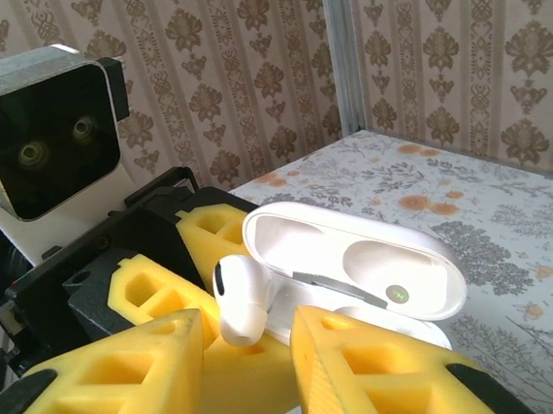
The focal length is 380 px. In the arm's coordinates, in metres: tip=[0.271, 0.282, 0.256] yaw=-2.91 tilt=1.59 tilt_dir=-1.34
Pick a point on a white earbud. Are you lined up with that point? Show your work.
White earbud: pixel (243, 285)
Where the gripper would land if it went straight down: (250, 325)
Gap right in the picture: about 0.002 m
Gap up in the picture: about 0.001 m
Picture right, in the arm's axes = (cos(yaw), sin(yaw)) = (cos(-2.91), sin(-2.91)) = (-0.973, -0.230)
Picture up, in the arm's axes = (-sin(yaw), cos(yaw)) = (0.230, -0.973)
Move = gap right * picture right + gap up * picture up = 0.002 * (-0.973, -0.230) + 0.001 * (0.230, -0.973) = (-0.002, -0.001) m
Goal = tip + move = (0.271, 0.282) + (-0.002, -0.001) = (0.269, 0.281) m
Distance to move = sqrt((-0.002)^2 + (-0.001)^2) = 0.002 m
Lined up (within 0.02 m)? 0.002 < 0.02, so yes
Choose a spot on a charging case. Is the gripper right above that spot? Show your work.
Charging case: pixel (403, 266)
Where the gripper would land if it went straight down: (250, 325)
Gap right in the picture: about 0.040 m
Gap up in the picture: about 0.006 m
Picture right, in the arm's axes = (cos(yaw), sin(yaw)) = (cos(-2.91), sin(-2.91)) = (-0.973, -0.230)
Picture up, in the arm's axes = (-sin(yaw), cos(yaw)) = (0.230, -0.973)
Move = gap right * picture right + gap up * picture up = 0.040 * (-0.973, -0.230) + 0.006 * (0.230, -0.973) = (-0.038, -0.015) m
Goal = tip + move = (0.271, 0.282) + (-0.038, -0.015) = (0.233, 0.267) m
Distance to move = sqrt((-0.038)^2 + (-0.015)^2) = 0.041 m
Lined up (within 0.02 m)? 0.041 >= 0.02, so no
